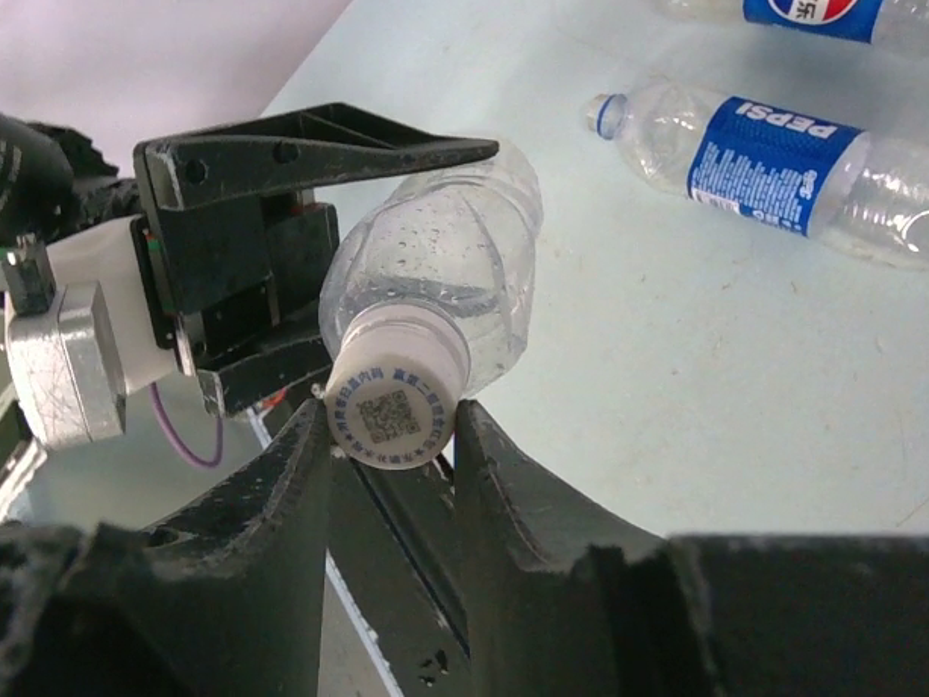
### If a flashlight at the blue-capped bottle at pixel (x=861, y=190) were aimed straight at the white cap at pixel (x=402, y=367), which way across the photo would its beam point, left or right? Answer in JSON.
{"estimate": "left"}

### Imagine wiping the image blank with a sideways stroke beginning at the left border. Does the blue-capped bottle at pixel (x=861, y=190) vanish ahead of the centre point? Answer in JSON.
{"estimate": "no"}

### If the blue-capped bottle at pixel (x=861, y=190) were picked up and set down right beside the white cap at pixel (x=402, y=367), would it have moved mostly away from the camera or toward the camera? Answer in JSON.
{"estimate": "toward the camera"}

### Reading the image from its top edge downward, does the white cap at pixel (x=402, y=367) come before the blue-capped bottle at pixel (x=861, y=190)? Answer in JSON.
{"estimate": "no"}

